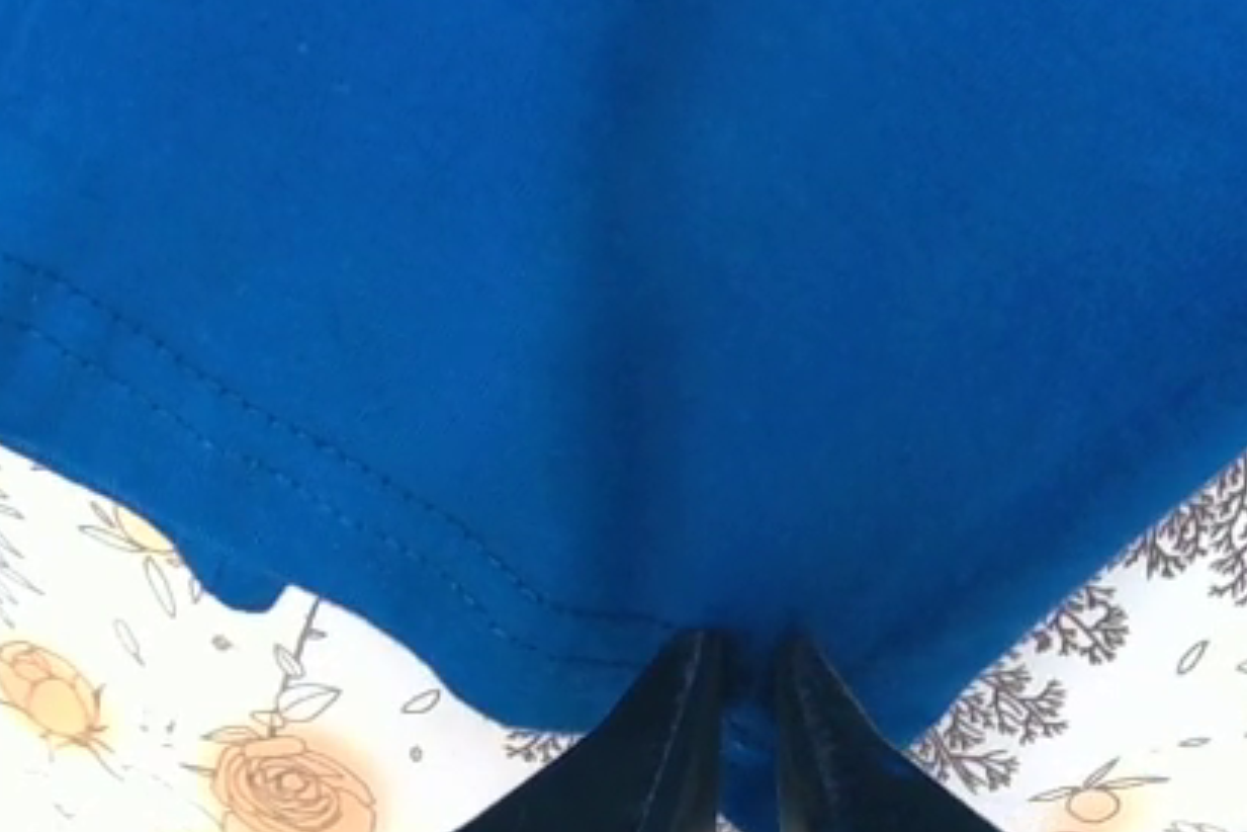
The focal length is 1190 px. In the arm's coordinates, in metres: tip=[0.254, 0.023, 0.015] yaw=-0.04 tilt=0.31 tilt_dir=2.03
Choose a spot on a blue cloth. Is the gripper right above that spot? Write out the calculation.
Blue cloth: at (574, 220)
Going straight down, the gripper lands at: (744, 662)
Error right in the picture ≈ -0.016 m
Error up in the picture ≈ 0.056 m
Picture right, in the arm's axes = (cos(yaw), sin(yaw)) = (cos(-0.04), sin(-0.04)) = (0.999, -0.040)
Picture up, in the arm's axes = (-sin(yaw), cos(yaw)) = (0.040, 0.999)
Move = error right × picture right + error up × picture up = -0.016 × (0.999, -0.040) + 0.056 × (0.040, 0.999) = (-0.014, 0.057) m
Goal = tip + move = (0.254, 0.023) + (-0.014, 0.057) = (0.240, 0.080) m
Distance to move = √((-0.014)² + 0.057²) = 0.059 m
Lined up (within 0.02 m)? 0.059 ≥ 0.02, so no
